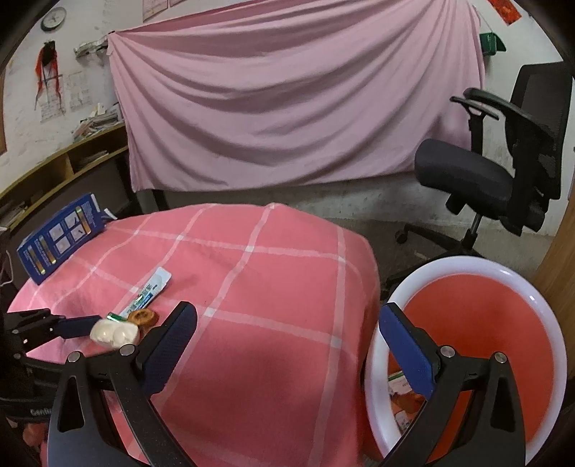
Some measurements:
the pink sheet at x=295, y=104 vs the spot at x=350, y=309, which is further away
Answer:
pink sheet at x=295, y=104
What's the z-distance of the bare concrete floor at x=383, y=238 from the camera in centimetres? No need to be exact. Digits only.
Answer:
101
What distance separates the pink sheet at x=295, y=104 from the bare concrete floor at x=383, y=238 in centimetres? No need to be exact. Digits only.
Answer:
74
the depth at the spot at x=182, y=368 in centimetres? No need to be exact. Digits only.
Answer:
13
